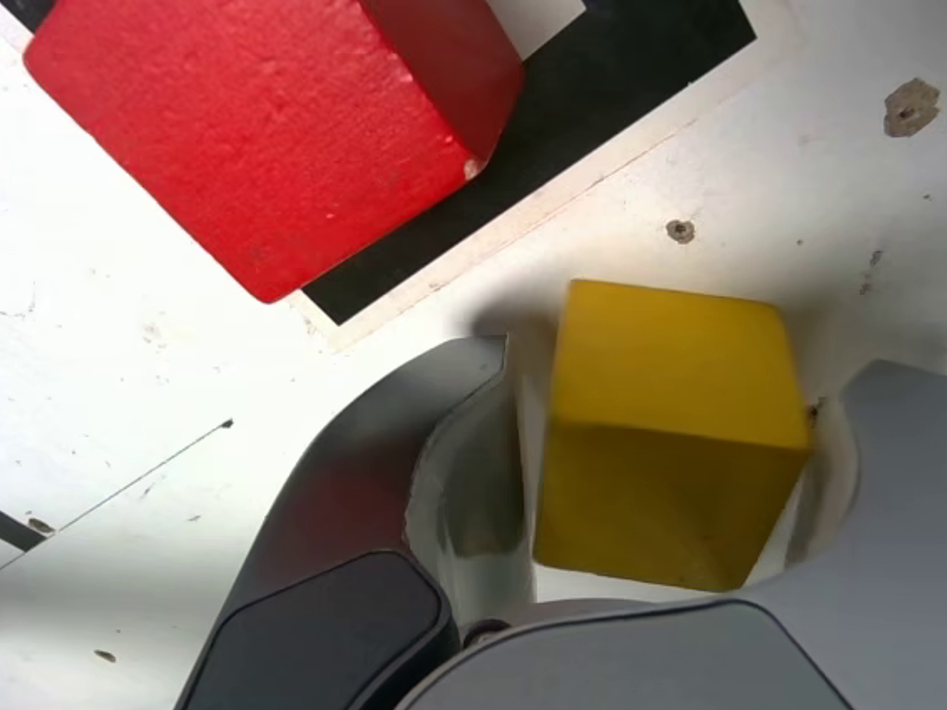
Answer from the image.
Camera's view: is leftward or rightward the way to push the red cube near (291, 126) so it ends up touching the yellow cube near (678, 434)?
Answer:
Rightward.
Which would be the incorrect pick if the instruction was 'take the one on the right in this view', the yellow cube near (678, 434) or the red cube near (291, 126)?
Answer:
The red cube.
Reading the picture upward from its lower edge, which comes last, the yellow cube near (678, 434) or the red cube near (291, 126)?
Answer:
The red cube.
